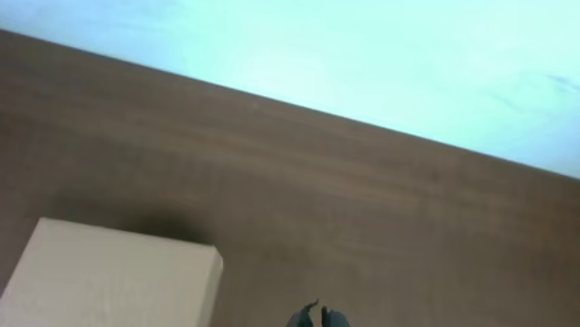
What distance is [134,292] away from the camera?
1.412 feet

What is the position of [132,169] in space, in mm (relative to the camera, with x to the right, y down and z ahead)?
(-231, 9, 625)

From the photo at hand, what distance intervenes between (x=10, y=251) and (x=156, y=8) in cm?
37.9

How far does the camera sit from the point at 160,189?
0.611 m

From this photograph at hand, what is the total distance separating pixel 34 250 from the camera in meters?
0.450

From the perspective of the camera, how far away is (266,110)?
70.0 cm

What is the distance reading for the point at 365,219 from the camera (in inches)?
23.98

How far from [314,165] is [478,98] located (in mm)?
264

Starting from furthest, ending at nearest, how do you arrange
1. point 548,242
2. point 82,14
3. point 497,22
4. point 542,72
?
point 82,14
point 548,242
point 542,72
point 497,22

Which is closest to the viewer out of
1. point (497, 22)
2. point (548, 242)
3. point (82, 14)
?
point (497, 22)

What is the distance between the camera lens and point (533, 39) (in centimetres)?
48.3

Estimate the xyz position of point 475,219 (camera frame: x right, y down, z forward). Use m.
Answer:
(0.292, 0.089, 0.623)

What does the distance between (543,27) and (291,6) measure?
0.307 metres

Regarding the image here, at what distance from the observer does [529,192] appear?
2.158 ft

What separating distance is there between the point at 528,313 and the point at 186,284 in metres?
0.471

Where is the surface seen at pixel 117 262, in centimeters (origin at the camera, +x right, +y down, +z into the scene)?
(-18.3, 10.6, 44.6)

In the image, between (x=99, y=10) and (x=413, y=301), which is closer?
(x=413, y=301)

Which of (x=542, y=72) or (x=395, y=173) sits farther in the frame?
(x=395, y=173)

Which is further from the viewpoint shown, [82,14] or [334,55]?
[82,14]

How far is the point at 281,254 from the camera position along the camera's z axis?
57.3cm

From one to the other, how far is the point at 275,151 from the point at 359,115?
0.155 metres

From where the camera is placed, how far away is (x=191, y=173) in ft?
2.062

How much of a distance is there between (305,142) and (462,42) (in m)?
0.279
